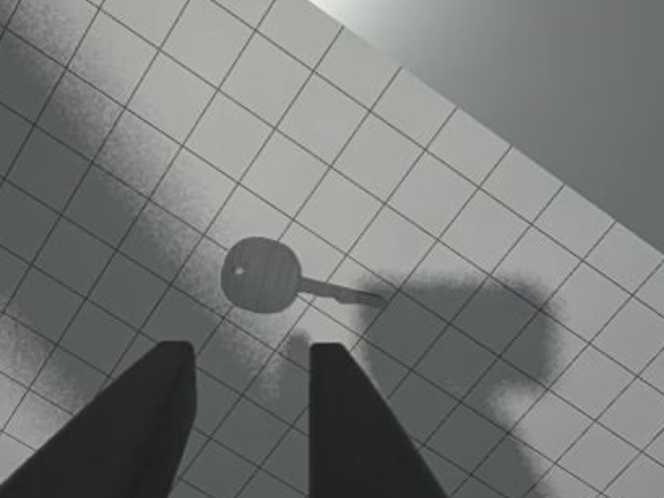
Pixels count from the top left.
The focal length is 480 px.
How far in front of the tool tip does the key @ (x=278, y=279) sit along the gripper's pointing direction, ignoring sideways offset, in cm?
7.8 cm
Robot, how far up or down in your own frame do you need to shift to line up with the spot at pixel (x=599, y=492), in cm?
10.5 cm down
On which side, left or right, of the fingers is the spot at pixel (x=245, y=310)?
left
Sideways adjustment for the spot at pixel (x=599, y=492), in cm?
12.5 cm to the right
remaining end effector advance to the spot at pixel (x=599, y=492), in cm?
7.4 cm
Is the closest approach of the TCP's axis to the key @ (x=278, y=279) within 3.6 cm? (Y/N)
Y
